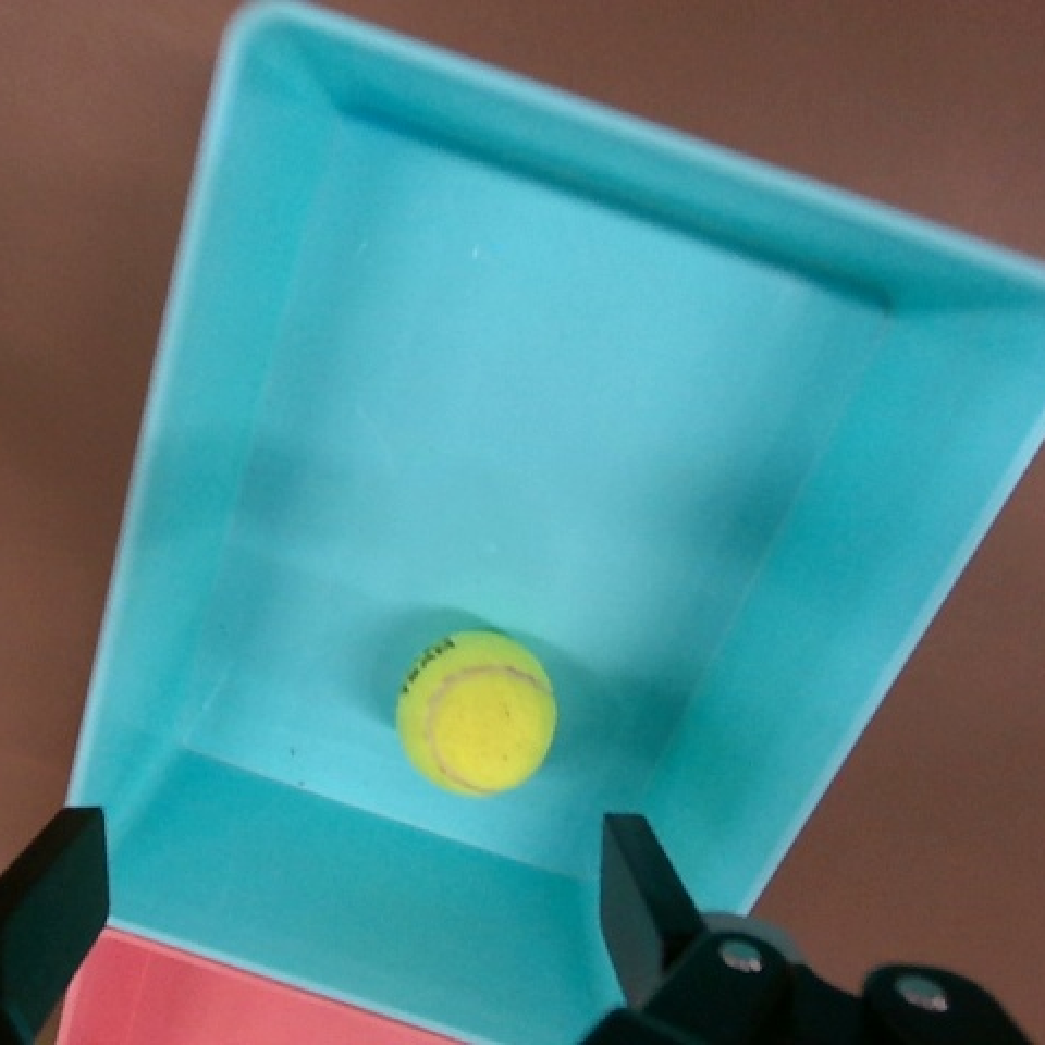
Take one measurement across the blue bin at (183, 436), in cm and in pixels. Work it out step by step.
Actual size: about 23.8 cm
Opposite edges: (132, 496), (853, 744)
Size in the image = sqrt((853 - 132)^2 + (744 - 496)^2) = 762 px
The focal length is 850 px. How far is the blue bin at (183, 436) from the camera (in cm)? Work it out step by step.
Distance = focal length * actual size / size in the image = 850 * 23.8 / 762 = 26.5 cm
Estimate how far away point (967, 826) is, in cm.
37.2
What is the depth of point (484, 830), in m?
0.40
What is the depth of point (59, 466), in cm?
35.2
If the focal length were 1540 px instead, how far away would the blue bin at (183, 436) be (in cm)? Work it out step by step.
Distance = focal length * actual size / size in the image = 1540 * 23.8 / 762 = 48.1 cm
